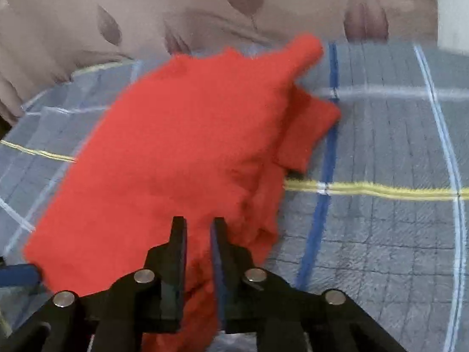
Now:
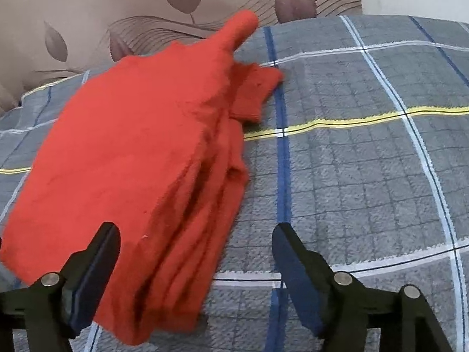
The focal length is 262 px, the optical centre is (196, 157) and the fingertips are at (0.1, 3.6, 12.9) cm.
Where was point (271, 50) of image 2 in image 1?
[333, 75]
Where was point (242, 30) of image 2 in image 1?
[303, 60]
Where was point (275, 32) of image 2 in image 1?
[341, 54]
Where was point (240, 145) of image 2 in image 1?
[276, 200]
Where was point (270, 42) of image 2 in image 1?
[333, 64]
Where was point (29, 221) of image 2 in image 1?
[67, 218]
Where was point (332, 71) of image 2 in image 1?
[394, 119]
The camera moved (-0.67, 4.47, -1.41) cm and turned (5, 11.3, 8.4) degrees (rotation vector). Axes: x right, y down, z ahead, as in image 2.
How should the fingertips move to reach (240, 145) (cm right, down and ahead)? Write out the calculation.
Match in image 1: (276, 200)
Lens distortion: small
Corrected for the turn = (276, 200) rotated by (-5, -11.3, -8.4) degrees = (230, 213)
Disparity in y = 213 - 145 = 68 px
Pixels from centre = 213 - 157 = 56 px
Depth = (focal length * move down - pixels from centre * move ahead) / disparity = (262 * 4.47 - 56 * (-1.41)) / 68 = (1171.14 - (-78.96)) / 68 = 1250.1 / 68 = 18.4 cm
Right of the camera = (x - centre x) * depth / focal length = (240 - 196) * 18.4 / 262 = 3.1 cm
Down from the camera = (y - centre y) * depth / focal length = (145 - 157) * 18.4 / 262 = -0.8 cm
From the fingertips = (right, down, depth) - fingertips = (3.1, -0.8, 18.4) - (0.1, 3.6, 12.9) = (3.0, -4.4, 5.5) cm
Is that point where the fingertips would close? no
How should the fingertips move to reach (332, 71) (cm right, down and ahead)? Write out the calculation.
Match in image 1: (394, 119)
Lens distortion: large, but it has little effect on this depth
Corrected for the turn = (394, 119) rotated by (-5, -11.3, -8.4) degrees = (316, 124)
Disparity in y = 124 - 71 = 53 px
Pixels from centre = 124 - 157 = -33 px
Depth = (focal length * move down - pixels from centre * move ahead) / disparity = (262 * 4.47 - (-33) * (-1.41)) / 53 = (1171.14 - 46.53) / 53 = 1124.61 / 53 = 21.2 cm
Right of the camera ~ 12.8 cm
Down from the camera ~ -8.0 cm
From the fingertips = (right, down, depth) - fingertips = (12.8, -8.0, 21.2) - (0.1, 3.6, 12.9) = (12.7, -11.6, 8.3) cm
Is that point where the fingertips would close? no
